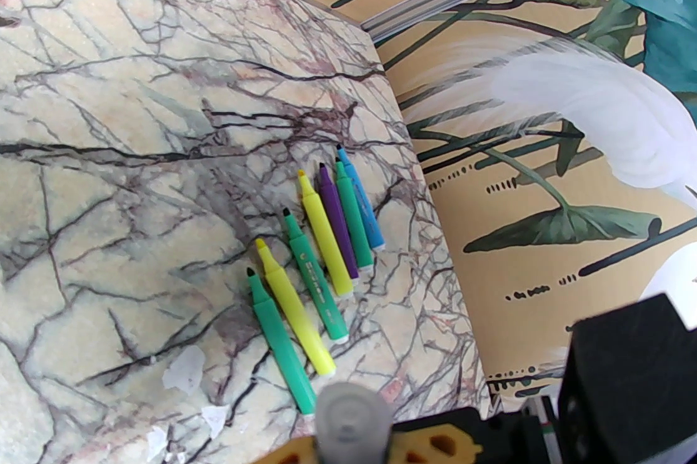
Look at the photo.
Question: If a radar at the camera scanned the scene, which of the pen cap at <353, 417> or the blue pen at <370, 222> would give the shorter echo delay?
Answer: the pen cap

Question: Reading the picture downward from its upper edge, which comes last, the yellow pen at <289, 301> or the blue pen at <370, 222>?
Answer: the yellow pen

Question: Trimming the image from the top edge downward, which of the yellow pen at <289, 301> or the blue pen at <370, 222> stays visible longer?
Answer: the yellow pen

